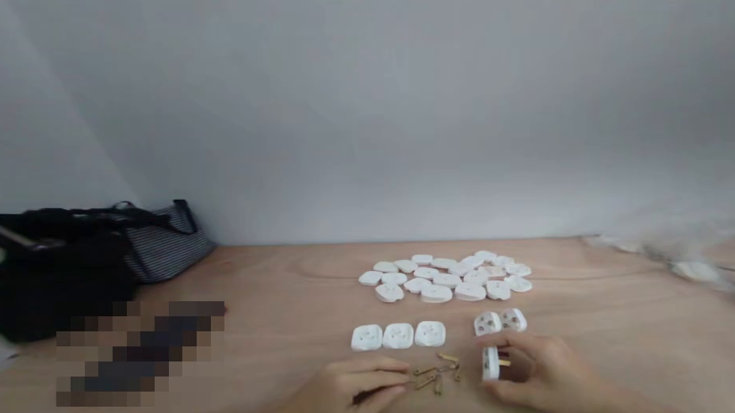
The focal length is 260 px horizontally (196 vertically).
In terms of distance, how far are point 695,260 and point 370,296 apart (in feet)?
1.869

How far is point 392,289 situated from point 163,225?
50.6 cm

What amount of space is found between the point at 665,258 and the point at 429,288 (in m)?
0.518

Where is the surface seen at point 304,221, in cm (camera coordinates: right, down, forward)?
(-23.4, 8.3, 108.8)

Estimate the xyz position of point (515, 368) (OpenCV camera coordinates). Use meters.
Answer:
(0.142, 0.211, 0.202)

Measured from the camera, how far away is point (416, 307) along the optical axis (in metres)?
0.368

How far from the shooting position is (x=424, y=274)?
1.521ft

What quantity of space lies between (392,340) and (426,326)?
0.050 metres

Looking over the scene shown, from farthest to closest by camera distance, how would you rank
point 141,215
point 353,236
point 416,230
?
point 353,236 → point 416,230 → point 141,215

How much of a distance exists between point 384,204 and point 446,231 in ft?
0.868

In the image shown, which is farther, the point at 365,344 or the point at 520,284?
the point at 520,284

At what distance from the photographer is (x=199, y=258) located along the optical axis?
703 mm

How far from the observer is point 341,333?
1.124ft

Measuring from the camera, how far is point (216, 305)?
45.1 centimetres

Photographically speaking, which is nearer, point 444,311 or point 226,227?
point 444,311

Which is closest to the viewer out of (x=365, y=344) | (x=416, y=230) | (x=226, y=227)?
(x=365, y=344)

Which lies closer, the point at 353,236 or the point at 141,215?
the point at 141,215

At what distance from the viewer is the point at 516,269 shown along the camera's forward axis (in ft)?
1.434

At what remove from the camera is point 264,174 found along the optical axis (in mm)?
1099

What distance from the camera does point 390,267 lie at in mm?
512

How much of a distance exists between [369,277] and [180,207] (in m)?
0.534

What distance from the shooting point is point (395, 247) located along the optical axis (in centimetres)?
62.1

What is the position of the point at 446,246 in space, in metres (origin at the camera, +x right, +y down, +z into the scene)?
(0.188, 0.127, 0.587)
